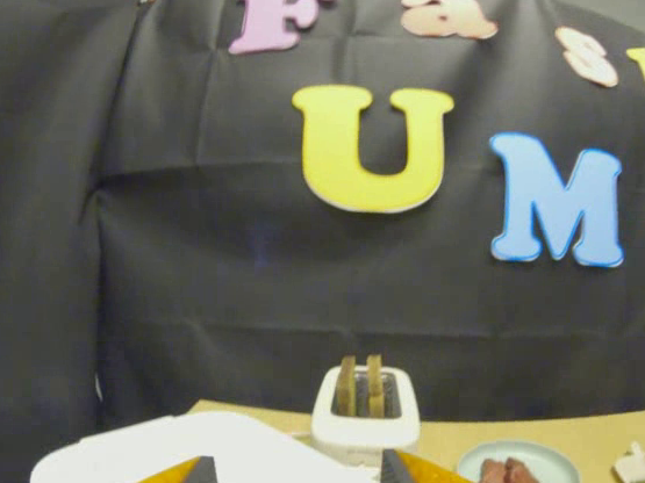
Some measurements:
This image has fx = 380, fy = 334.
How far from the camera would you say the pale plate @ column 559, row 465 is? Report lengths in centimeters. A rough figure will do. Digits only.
42

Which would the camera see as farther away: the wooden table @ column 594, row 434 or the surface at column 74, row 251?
surface at column 74, row 251

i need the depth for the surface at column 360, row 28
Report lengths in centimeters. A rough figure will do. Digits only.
77

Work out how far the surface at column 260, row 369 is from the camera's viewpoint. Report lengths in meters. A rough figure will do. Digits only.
0.79

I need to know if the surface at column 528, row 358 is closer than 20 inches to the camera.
No.

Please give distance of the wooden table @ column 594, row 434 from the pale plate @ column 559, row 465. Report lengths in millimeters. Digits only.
176

